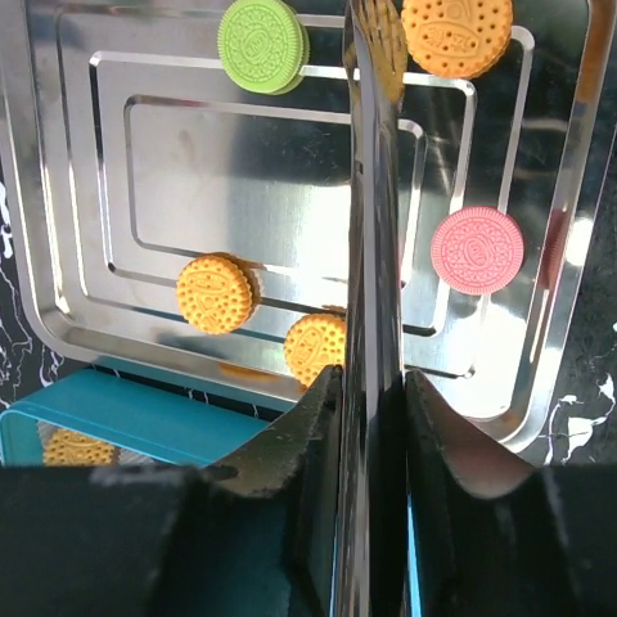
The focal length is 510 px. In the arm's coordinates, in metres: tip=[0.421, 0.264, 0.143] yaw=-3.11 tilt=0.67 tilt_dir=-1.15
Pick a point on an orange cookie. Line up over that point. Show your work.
Orange cookie: at (456, 37)
Where the gripper would land: (446, 289)
Offset right in the picture ≈ 0.005 m
Offset up in the picture ≈ 0.118 m
Picture right, in the arm's axes = (cos(yaw), sin(yaw)) = (cos(-3.11), sin(-3.11)) = (-1.000, -0.032)
Picture up, in the arm's axes = (-sin(yaw), cos(yaw)) = (0.032, -1.000)
Move = offset right * picture right + offset up * picture up = 0.005 * (-1.000, -0.032) + 0.118 * (0.032, -1.000) = (-0.001, -0.118) m
Goal = tip + move = (0.421, 0.264) + (-0.001, -0.118) = (0.420, 0.146) m
Distance to move = sqrt((-0.001)^2 + (-0.118)^2) = 0.118 m
Lined up to begin with (within 0.02 m)? 0.118 >= 0.02, so no
